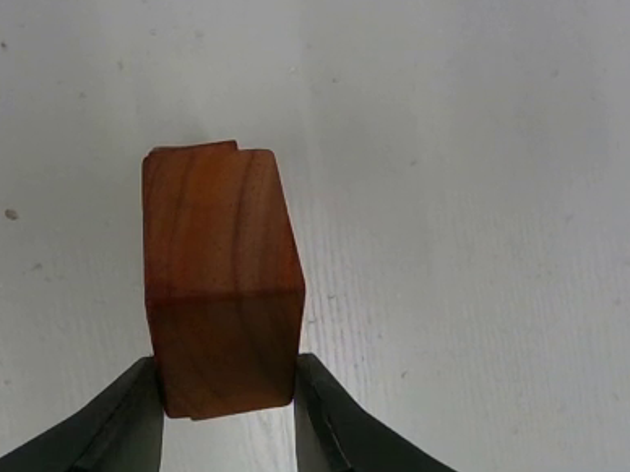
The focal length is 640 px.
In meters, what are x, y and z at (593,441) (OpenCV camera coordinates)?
(0.134, 0.100, 0.314)

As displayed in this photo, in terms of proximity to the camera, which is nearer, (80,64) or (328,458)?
(328,458)

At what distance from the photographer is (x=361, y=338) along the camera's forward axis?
292mm

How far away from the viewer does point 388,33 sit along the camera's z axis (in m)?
0.30

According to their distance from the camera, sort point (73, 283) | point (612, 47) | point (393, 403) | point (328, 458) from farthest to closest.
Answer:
point (612, 47), point (393, 403), point (73, 283), point (328, 458)

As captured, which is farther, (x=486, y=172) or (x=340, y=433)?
(x=486, y=172)

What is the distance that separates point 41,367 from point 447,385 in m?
0.18

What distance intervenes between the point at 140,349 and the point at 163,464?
2.09 inches

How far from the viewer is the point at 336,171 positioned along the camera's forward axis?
0.29 m

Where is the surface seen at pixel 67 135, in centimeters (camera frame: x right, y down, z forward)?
(-10.6, -4.3, 26.8)

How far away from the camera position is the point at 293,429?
0.29 m

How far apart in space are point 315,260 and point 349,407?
18.1 centimetres

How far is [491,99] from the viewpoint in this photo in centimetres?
30.5

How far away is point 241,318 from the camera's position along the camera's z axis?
0.13 m

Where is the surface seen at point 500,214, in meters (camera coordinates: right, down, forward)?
(0.085, -0.009, 0.306)

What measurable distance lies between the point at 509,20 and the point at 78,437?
0.28 m

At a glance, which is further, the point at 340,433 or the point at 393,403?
the point at 393,403

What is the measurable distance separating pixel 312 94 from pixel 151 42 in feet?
0.24

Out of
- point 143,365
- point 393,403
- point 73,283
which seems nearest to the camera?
point 143,365

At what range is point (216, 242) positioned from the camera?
131 mm

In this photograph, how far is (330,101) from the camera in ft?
0.95

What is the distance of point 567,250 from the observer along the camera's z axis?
31.2 centimetres

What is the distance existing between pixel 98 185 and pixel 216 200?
154mm
